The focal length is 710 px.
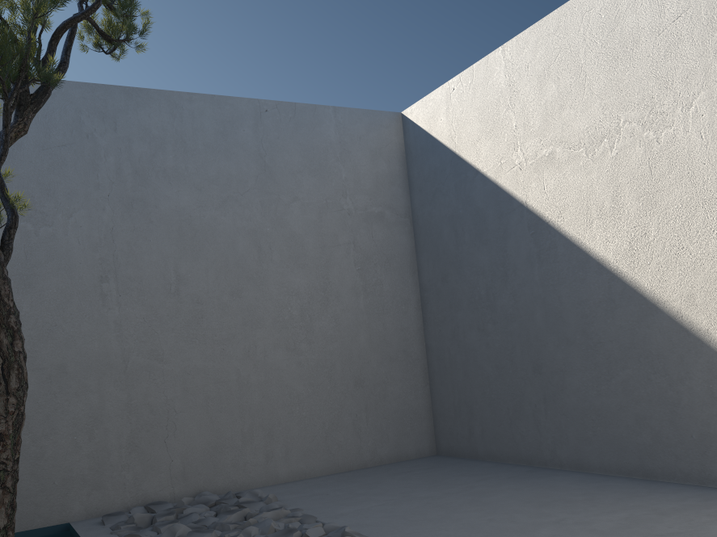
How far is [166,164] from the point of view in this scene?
4891mm

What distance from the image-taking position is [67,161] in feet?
15.1

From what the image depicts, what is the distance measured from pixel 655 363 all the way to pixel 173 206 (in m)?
3.17

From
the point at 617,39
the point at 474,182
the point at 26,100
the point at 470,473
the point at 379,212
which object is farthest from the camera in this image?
the point at 379,212

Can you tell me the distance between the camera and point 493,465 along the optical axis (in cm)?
475

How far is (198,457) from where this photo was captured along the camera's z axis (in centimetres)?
465

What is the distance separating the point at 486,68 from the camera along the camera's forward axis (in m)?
4.94

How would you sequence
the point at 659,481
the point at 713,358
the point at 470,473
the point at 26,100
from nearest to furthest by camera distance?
the point at 26,100 → the point at 713,358 → the point at 659,481 → the point at 470,473

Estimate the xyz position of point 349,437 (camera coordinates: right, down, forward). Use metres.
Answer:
(-0.07, 1.25, 5.20)

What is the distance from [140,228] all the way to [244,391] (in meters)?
1.28

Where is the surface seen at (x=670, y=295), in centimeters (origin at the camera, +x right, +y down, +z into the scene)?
(161, 14, 367)

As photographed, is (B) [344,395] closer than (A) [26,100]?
No

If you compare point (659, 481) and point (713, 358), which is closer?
point (713, 358)

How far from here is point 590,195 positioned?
4138 millimetres

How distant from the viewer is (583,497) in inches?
139

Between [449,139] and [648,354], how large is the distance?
2.26 m

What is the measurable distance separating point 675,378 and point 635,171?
1.12 metres

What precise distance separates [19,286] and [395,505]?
2.59m

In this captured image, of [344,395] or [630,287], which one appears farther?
[344,395]

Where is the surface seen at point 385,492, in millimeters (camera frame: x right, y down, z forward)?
(163, 1334, 4155)

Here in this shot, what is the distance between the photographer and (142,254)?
471 cm

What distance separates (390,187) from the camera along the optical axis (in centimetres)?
571

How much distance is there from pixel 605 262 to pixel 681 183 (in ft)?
2.02
